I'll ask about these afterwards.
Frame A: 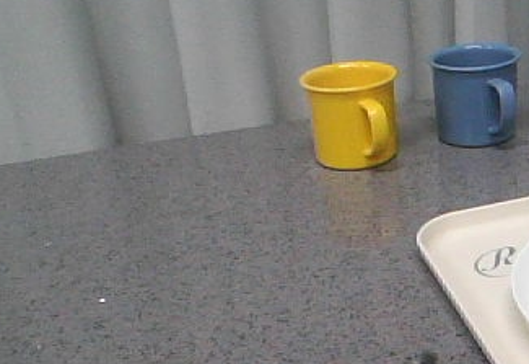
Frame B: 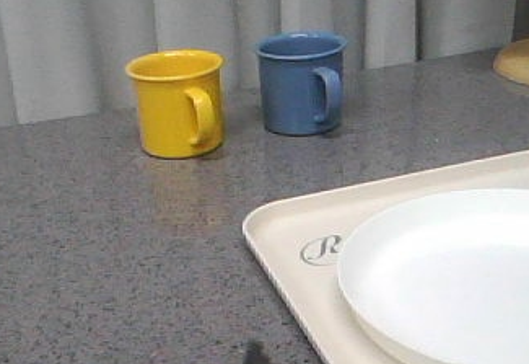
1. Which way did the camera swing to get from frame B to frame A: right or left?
Left
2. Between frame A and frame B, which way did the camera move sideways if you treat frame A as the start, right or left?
Right
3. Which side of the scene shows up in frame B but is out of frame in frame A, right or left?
Right
